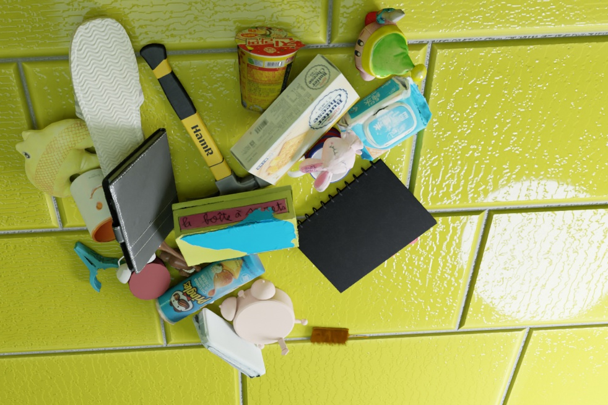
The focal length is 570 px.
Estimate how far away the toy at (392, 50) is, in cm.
85.9
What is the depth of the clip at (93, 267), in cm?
114.8
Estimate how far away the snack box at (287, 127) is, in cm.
92.0
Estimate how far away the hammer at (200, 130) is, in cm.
98.1
